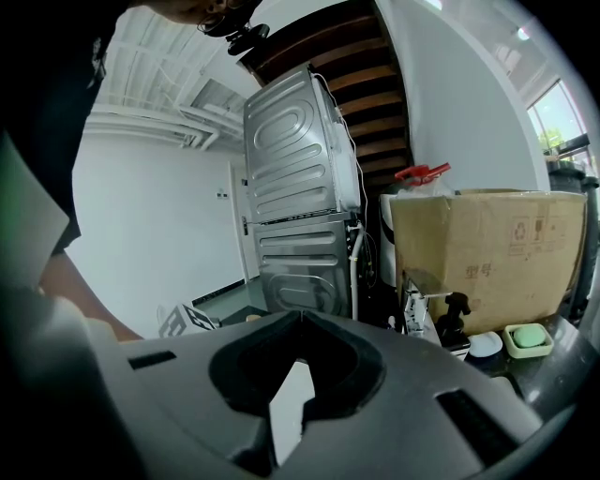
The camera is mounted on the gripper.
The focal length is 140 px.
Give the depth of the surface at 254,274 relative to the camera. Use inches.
96.9 inches

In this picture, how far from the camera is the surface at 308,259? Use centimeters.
61.2 centimeters

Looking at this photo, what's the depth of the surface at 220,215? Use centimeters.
198.3 centimeters

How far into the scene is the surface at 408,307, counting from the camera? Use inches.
7.2 inches

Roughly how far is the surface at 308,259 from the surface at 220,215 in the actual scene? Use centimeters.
192.6 centimeters

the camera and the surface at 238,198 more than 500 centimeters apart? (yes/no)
No

